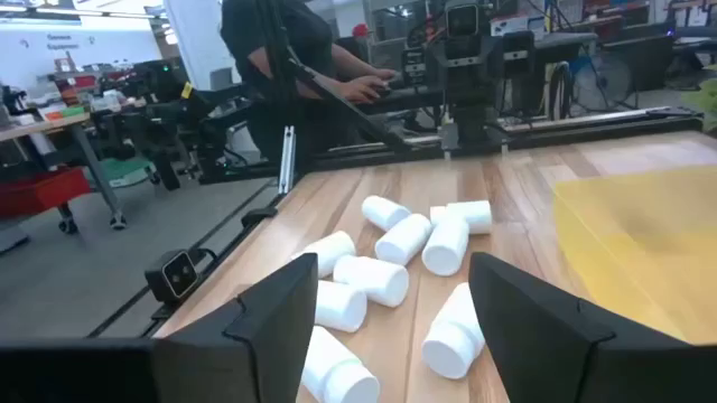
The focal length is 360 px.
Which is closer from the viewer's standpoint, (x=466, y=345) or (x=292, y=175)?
(x=466, y=345)

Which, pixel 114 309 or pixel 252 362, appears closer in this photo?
pixel 252 362

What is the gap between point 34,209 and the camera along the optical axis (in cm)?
258.7

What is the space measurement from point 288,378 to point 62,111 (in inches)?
126.25

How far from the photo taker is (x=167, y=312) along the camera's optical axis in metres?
0.407

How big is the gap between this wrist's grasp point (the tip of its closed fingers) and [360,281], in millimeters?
248

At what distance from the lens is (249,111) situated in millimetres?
922

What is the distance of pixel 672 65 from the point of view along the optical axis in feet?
8.966

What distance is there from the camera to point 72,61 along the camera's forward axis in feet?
10.935

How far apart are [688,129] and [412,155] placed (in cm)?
48.0

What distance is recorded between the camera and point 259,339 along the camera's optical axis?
2.46 inches

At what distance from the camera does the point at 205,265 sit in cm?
49.2

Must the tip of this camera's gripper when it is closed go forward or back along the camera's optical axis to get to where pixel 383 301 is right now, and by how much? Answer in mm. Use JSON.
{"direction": "forward", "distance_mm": 234}

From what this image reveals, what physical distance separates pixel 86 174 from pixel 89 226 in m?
0.429

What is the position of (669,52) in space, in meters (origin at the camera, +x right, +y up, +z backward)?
(2.303, 1.130, -2.684)

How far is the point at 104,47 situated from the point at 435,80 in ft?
13.768

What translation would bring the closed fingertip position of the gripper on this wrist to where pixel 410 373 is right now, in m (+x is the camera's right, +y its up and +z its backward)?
(0.028, -0.113, -0.171)

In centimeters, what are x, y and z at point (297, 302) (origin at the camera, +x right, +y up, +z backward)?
(-1.4, -2.3, -8.3)

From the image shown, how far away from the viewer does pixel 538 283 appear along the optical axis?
81 mm

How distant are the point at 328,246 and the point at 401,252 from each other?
0.273ft

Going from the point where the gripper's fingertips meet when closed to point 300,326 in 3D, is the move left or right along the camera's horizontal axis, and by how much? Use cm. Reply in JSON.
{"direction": "left", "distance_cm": 2.5}

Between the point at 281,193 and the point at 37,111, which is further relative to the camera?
the point at 37,111

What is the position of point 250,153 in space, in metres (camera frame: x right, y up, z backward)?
(-0.283, 0.128, -0.937)

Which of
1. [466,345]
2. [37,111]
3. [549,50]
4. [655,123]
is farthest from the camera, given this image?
[37,111]

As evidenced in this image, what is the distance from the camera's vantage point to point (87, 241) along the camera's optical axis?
2.640 metres

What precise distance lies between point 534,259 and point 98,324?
1980 millimetres

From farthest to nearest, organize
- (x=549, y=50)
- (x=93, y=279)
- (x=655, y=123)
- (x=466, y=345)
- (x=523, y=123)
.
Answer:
1. (x=93, y=279)
2. (x=549, y=50)
3. (x=523, y=123)
4. (x=655, y=123)
5. (x=466, y=345)
